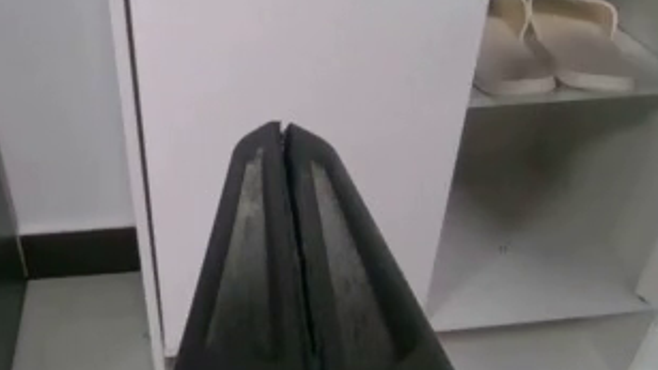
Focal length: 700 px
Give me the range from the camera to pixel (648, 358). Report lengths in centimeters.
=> ~81 cm
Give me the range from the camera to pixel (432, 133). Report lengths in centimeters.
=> ~53 cm
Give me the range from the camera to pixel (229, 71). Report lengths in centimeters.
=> ~46 cm
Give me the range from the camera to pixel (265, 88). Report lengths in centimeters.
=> ~47 cm
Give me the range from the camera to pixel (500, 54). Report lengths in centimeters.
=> ~63 cm
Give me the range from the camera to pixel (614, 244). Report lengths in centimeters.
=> ~75 cm
